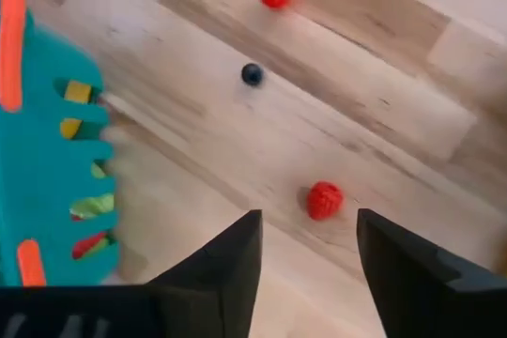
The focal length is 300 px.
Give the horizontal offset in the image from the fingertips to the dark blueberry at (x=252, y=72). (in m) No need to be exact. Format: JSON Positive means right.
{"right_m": -0.03}

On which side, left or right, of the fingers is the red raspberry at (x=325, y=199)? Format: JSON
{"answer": "right"}

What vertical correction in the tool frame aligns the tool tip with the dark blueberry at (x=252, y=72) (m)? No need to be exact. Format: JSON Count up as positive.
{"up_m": 0.04}

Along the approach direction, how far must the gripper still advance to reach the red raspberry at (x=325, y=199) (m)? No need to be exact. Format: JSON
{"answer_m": 0.09}

